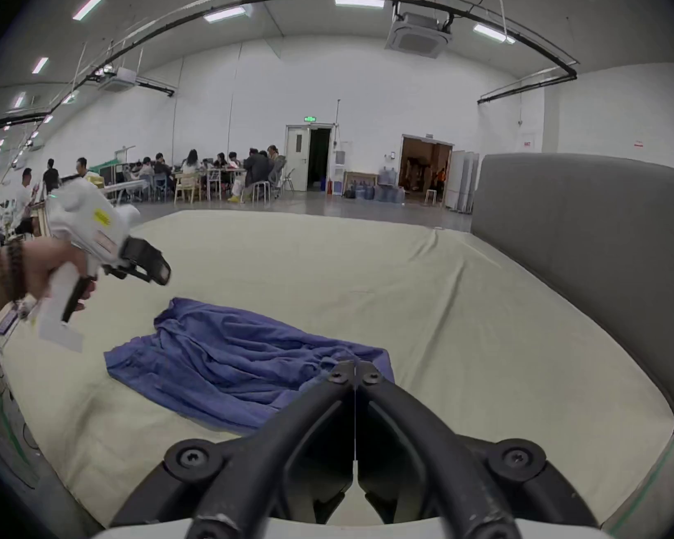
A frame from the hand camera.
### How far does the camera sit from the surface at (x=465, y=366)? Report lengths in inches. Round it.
approximately 13 inches

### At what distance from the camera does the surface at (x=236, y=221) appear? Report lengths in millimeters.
approximately 1160 millimeters

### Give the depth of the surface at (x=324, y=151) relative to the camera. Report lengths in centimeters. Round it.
approximately 671 centimeters

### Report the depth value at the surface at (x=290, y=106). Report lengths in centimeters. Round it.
approximately 589 centimeters

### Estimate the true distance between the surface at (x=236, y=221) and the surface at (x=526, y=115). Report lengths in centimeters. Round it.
approximately 911 centimeters

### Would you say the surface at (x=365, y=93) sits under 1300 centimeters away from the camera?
yes

